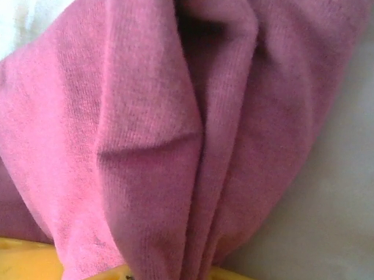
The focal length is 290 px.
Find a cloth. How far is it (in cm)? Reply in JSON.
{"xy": [150, 136], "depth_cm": 5.7}
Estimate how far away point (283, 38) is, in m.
0.061
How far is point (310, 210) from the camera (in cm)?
7.8
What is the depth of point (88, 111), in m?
0.082
